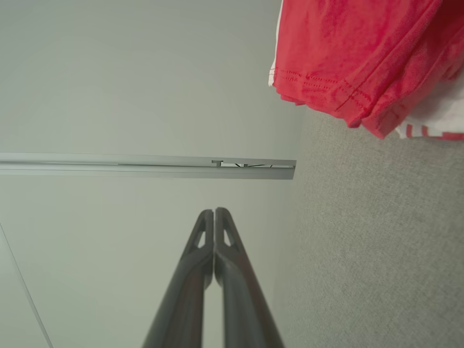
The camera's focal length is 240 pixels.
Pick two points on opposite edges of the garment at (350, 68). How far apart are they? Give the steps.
Actual size: about 13.0 cm
Endpoints: (275, 68), (456, 68)
Size in the image = 456 - 275 = 181 px
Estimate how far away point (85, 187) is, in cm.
76.4
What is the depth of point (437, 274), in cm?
14.0
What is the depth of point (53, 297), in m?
0.945
